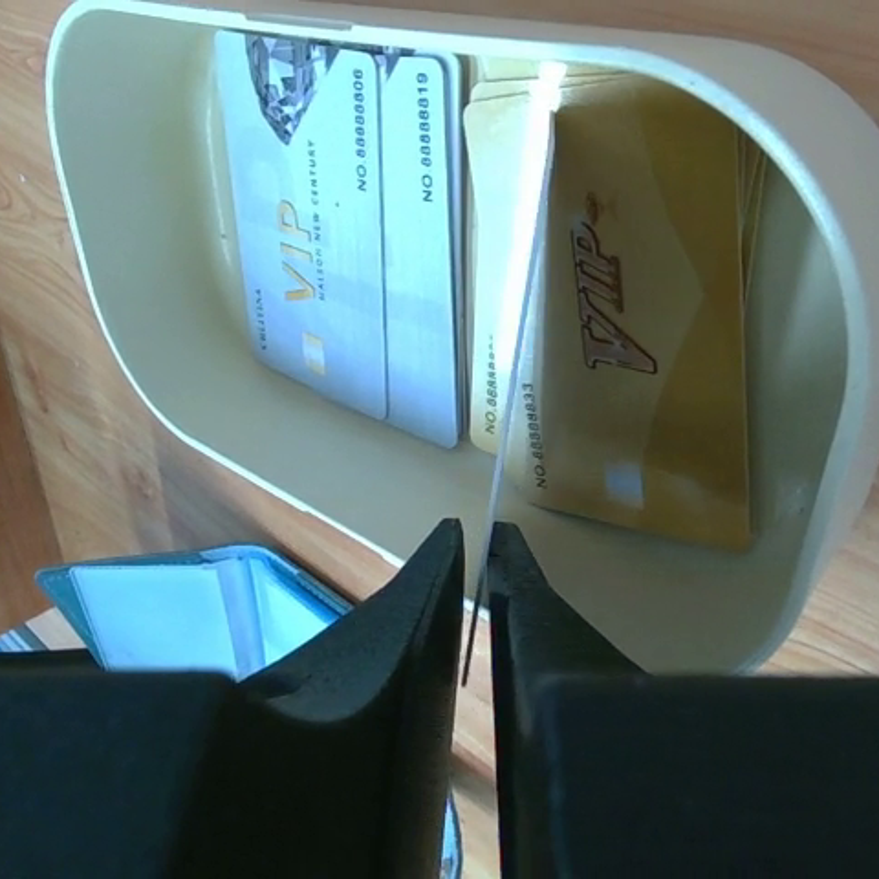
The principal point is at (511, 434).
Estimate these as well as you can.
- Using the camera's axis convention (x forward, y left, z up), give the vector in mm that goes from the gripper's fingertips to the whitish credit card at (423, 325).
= [31, 14, 45]
